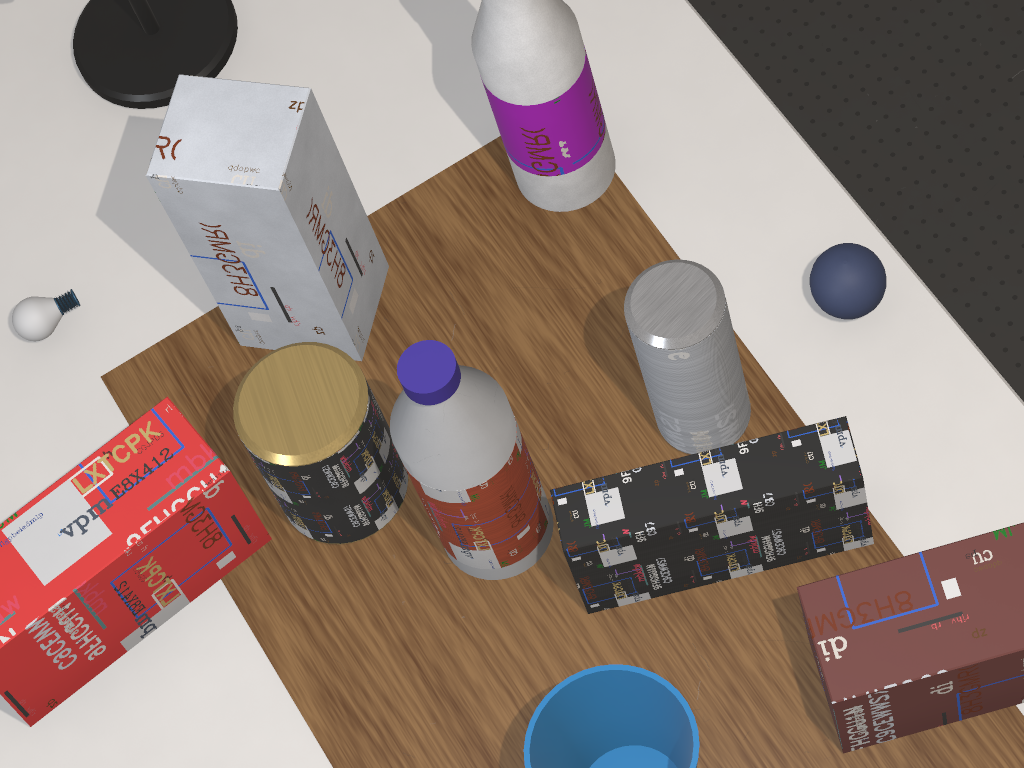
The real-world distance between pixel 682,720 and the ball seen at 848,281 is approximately 0.28 metres.
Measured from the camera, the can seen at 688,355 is 1.47 metres away.
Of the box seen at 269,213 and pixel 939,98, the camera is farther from pixel 939,98.
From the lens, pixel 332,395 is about 1.51 metres away.
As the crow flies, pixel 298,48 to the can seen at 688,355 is 0.41 metres.
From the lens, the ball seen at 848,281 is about 1.57 metres away.
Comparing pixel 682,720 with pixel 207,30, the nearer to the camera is pixel 682,720.
